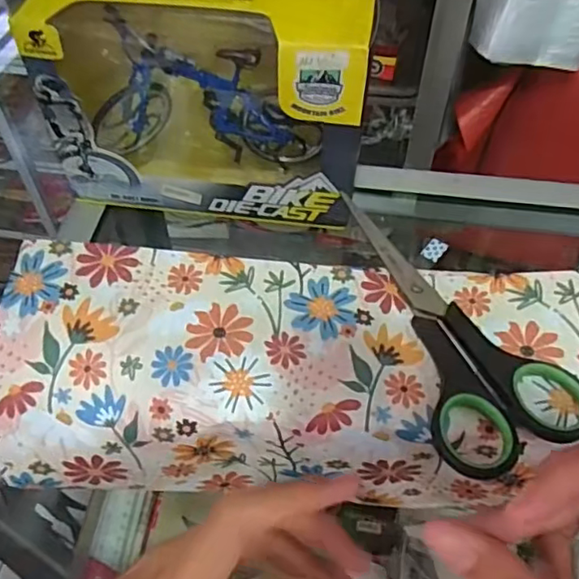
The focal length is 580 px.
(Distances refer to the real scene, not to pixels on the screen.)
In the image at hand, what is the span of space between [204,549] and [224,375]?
75 mm

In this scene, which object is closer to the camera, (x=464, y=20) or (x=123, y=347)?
(x=123, y=347)

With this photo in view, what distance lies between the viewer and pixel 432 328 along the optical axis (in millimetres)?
266

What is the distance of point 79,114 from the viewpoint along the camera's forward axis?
0.38 metres

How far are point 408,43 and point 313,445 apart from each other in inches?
36.19

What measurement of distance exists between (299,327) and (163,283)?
0.07m

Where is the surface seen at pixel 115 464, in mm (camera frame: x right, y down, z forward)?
(-79, 80, 264)

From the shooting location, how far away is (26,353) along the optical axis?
0.25 meters

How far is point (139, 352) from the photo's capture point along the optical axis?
0.25m

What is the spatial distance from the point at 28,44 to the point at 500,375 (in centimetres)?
32.2

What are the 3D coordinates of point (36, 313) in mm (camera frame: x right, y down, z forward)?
(-113, 11, 259)

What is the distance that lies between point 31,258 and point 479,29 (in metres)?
0.76

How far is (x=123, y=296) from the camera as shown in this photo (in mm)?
266

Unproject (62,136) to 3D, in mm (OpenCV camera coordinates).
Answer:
(-158, -106, 400)

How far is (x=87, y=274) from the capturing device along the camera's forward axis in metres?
0.27

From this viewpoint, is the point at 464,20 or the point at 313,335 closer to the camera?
the point at 313,335

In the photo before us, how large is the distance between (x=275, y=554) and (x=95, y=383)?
10.2 centimetres

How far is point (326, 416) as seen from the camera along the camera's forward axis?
24.3cm

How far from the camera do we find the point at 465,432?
0.791 ft

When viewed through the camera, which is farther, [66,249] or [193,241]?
[193,241]

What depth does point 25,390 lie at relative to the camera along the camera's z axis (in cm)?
25.1

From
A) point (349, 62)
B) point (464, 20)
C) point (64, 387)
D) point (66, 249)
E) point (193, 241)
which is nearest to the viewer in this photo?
point (64, 387)

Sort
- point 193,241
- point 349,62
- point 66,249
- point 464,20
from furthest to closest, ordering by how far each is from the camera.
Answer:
point 193,241 > point 464,20 > point 349,62 > point 66,249
